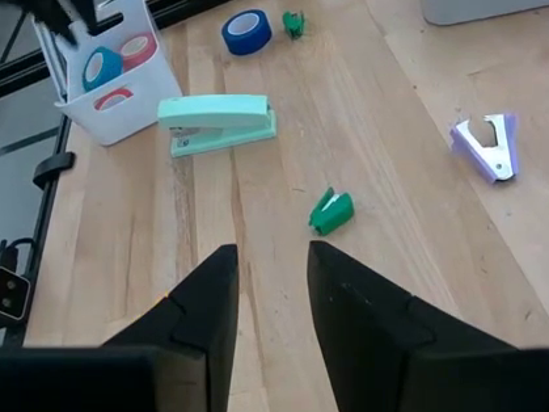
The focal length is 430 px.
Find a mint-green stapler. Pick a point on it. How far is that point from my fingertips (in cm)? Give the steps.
Where the fingertips would meet: at (271, 259), depth ≈ 10.9 cm
Mint-green stapler: at (215, 122), depth ≈ 42.6 cm
Ahead = object depth - fingertip depth = 42.6 - 10.9 = 31.7 cm
Right of the fingertips ≈ -2.5 cm
Down from the fingertips ≈ -8.2 cm
Distance = sqrt(ahead^2 + right^2 + down^2) = sqrt(31.7^2 + (-2.5)^2 + (-8.2)^2) = 32.8 cm
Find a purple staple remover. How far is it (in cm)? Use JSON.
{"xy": [494, 162], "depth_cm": 32.0}
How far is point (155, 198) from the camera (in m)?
0.449
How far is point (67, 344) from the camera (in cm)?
38.2
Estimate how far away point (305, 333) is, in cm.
31.0
